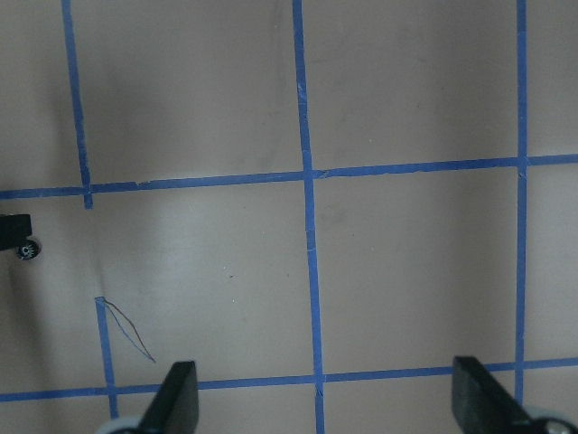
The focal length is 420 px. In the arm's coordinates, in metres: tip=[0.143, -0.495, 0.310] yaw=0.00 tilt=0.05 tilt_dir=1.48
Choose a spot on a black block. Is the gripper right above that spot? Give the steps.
Black block: at (12, 226)
Going straight down, the gripper lands at: (301, 249)
Error right in the picture ≈ -0.246 m
Error up in the picture ≈ 0.042 m
Picture right, in the arm's axes = (cos(yaw), sin(yaw)) = (cos(0.00), sin(0.00)) = (1.000, 0.000)
Picture up, in the arm's axes = (-sin(yaw), cos(yaw)) = (0.000, 1.000)
Move = error right × picture right + error up × picture up = -0.246 × (1.000, 0.000) + 0.042 × (0.000, 1.000) = (-0.246, 0.042) m
New position = tip + move = (0.143, -0.495) + (-0.246, 0.042) = (-0.103, -0.453) m
Distance to move = √((-0.246)² + 0.042²) = 0.250 m
Lined up (within 0.02 m)? 0.250 ≥ 0.02, so no
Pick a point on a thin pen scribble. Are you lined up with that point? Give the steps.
Thin pen scribble: at (132, 326)
Going straight down, the gripper lands at: (301, 249)
Error right in the picture ≈ -0.198 m
Error up in the picture ≈ -0.087 m
Picture right, in the arm's axes = (cos(yaw), sin(yaw)) = (cos(0.00), sin(0.00)) = (1.000, 0.000)
Picture up, in the arm's axes = (-sin(yaw), cos(yaw)) = (0.000, 1.000)
Move = error right × picture right + error up × picture up = -0.198 × (1.000, 0.000) + (-0.087) × (0.000, 1.000) = (-0.198, -0.087) m
New position = tip + move = (0.143, -0.495) + (-0.198, -0.087) = (-0.055, -0.582) m
Distance to move = √((-0.198)² + (-0.087)²) = 0.216 m
Lined up (within 0.02 m)? 0.216 ≥ 0.02, so no
